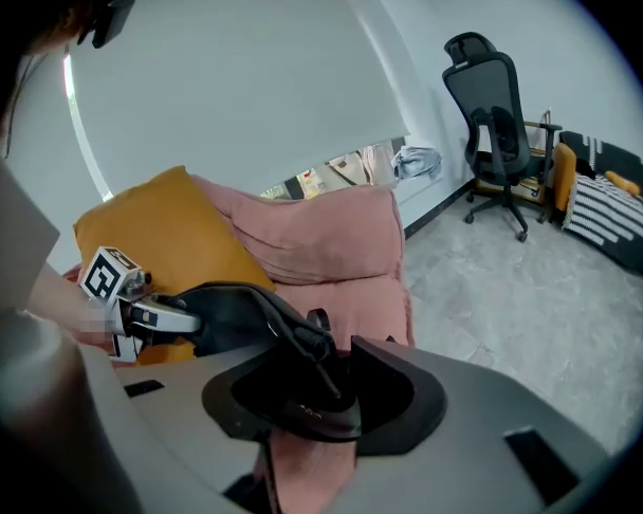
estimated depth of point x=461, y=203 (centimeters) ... 106.3
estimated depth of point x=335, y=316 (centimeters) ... 27.5
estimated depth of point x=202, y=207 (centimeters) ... 32.5
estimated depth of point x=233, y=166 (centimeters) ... 62.1
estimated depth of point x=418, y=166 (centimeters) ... 83.4
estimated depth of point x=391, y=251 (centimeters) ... 27.0
